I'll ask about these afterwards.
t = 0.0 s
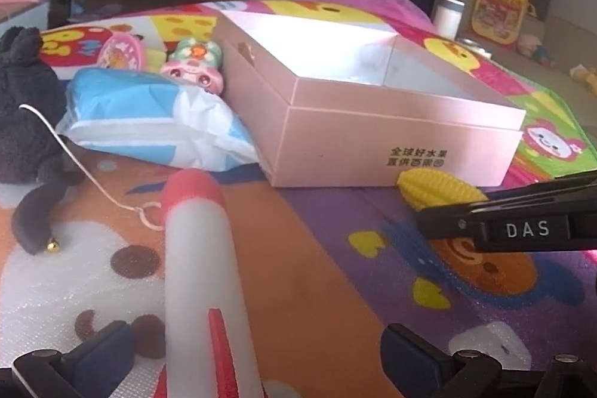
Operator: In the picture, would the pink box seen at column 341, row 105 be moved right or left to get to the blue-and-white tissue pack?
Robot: left
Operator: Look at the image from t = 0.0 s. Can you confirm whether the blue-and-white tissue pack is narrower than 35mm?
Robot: no
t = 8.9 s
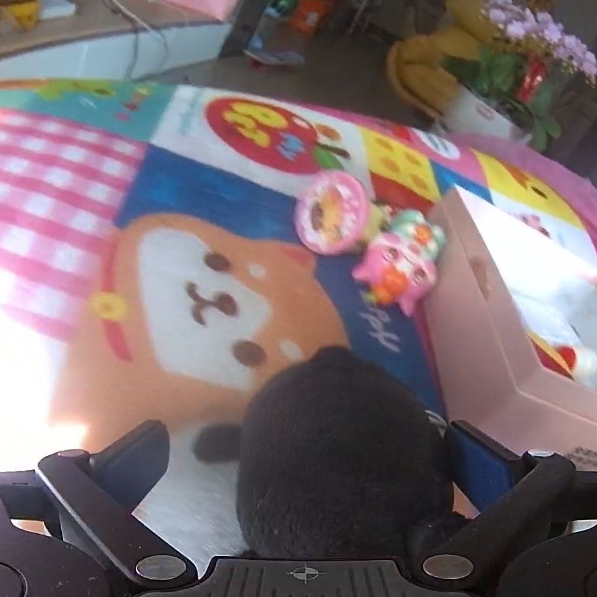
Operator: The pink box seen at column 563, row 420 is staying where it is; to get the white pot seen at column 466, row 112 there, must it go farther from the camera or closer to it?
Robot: closer
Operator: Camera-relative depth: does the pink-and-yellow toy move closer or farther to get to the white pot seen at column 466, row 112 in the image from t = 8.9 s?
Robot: farther
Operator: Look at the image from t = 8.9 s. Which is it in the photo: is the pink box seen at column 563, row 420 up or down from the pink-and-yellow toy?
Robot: down
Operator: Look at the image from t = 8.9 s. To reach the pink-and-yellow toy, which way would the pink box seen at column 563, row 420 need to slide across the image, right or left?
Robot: left
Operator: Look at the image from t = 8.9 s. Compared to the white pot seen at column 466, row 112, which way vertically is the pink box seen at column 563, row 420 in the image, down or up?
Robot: down
